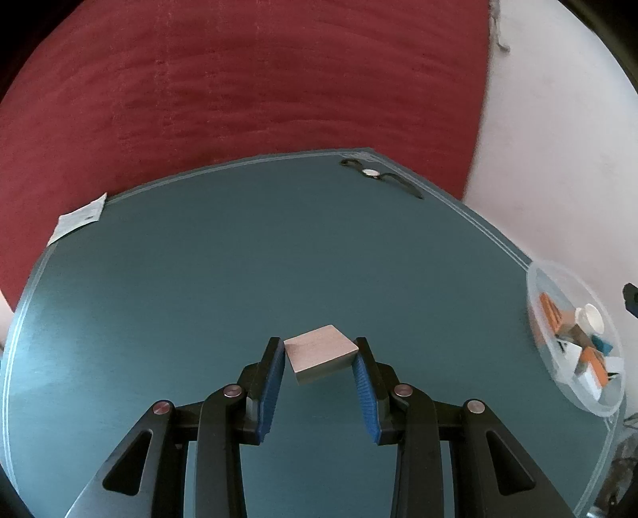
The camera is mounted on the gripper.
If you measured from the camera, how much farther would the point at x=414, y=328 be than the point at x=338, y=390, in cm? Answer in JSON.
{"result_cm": 4}
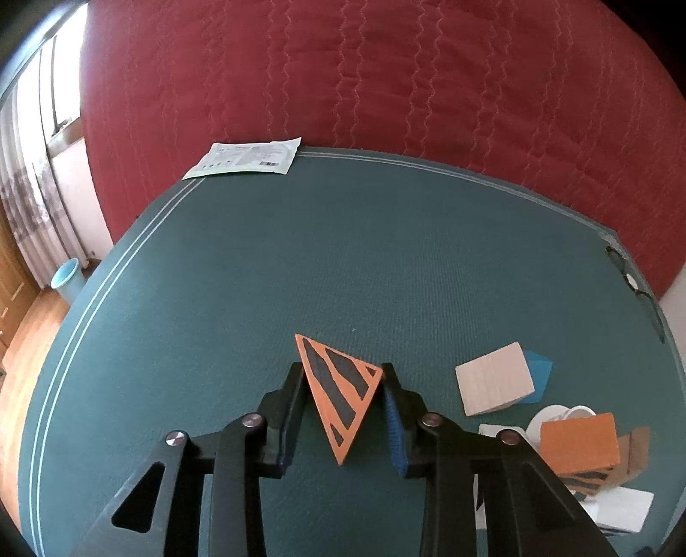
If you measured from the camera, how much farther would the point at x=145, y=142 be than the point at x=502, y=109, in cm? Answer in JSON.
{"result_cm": 7}
